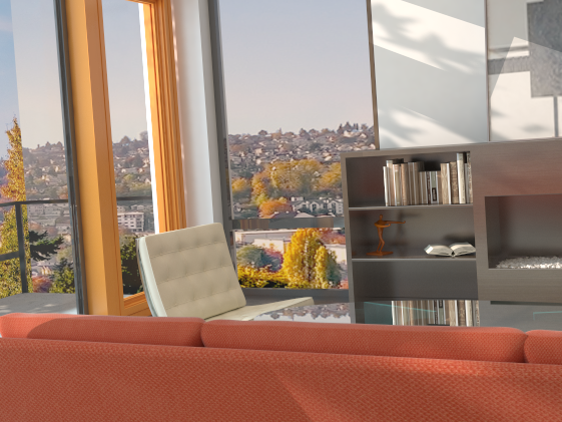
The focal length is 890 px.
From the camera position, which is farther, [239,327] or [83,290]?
[83,290]

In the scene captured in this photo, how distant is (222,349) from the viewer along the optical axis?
6.94 feet

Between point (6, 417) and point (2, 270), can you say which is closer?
point (6, 417)

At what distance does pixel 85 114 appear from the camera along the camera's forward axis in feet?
20.4

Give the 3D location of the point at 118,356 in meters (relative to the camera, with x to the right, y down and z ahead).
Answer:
(-0.41, 0.36, 2.20)

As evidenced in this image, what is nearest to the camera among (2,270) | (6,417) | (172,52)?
(6,417)

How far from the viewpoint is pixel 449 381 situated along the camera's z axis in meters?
1.90

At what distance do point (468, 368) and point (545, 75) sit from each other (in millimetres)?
4636

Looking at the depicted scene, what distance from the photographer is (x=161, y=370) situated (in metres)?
2.17

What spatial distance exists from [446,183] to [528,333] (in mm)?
4240

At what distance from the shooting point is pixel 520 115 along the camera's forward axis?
6.17 m

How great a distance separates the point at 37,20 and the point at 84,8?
37 cm

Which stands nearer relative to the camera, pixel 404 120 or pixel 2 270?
pixel 2 270

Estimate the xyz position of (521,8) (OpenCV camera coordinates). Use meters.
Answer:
(1.64, -1.39, 6.23)

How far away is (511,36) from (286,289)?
267 centimetres

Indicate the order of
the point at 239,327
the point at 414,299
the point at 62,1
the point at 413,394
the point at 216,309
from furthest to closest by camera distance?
the point at 414,299 > the point at 62,1 > the point at 216,309 > the point at 239,327 > the point at 413,394

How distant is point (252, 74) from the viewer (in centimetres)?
734

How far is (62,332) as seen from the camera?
2.36 meters

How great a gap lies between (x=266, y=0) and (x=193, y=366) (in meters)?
5.51

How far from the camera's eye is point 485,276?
6.03 meters

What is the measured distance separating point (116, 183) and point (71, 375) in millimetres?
4459

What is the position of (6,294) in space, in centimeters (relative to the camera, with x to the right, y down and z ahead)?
(-176, 53, 558)

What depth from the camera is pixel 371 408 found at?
1981 millimetres
